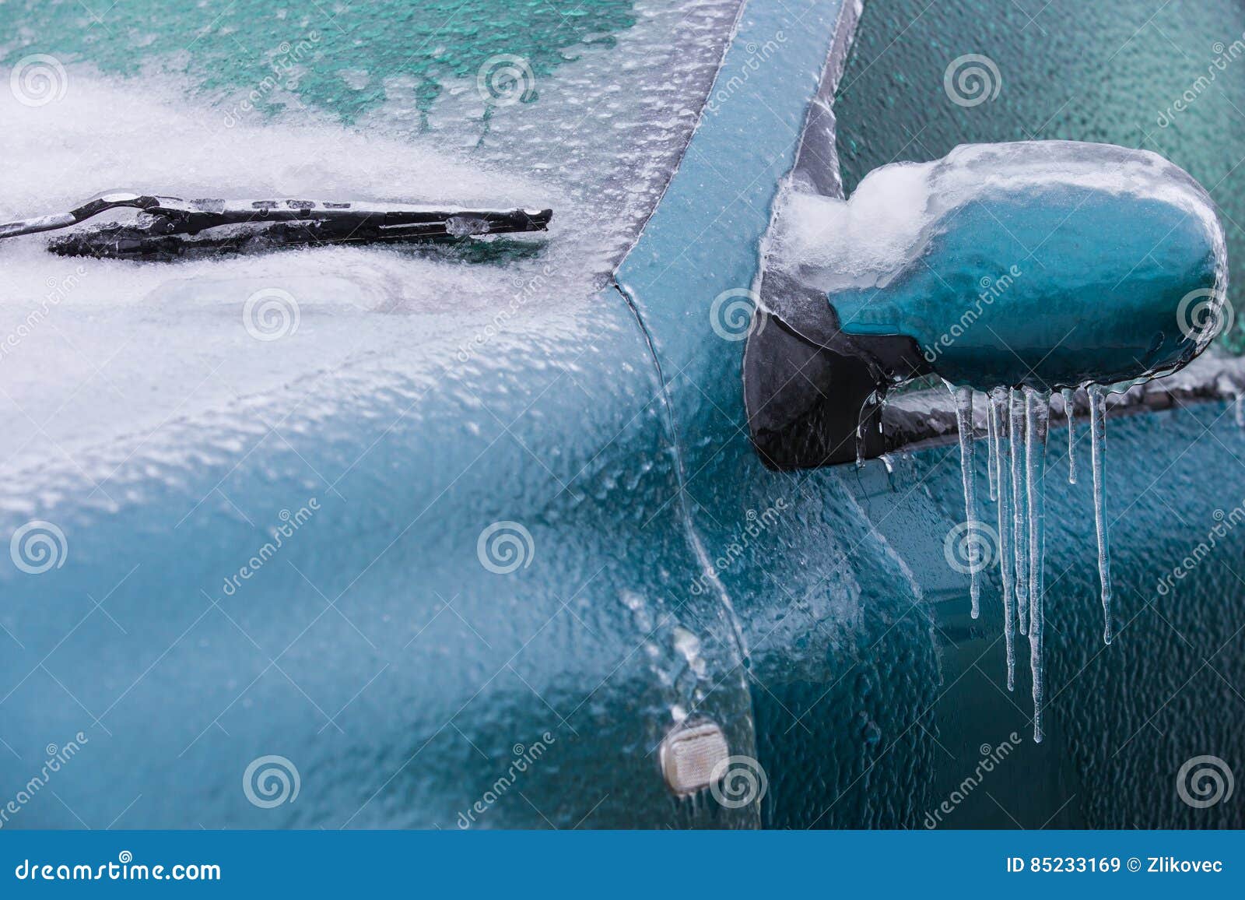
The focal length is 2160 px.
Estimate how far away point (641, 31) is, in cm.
123.3
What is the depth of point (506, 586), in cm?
97.3
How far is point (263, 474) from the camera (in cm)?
95.3
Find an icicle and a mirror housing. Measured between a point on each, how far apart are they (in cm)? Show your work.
Icicle: pixel (1037, 537), depth ≈ 116.1 cm
Mirror housing: pixel (976, 287), depth ≈ 101.1 cm
Gap across the image ≈ 13.6 cm
Depth gap = 116.1 - 101.1 = 15.0 cm
Total distance = √(gap across the image² + depth gap²) = √(13.6² + 15.0²) = 20.2 cm
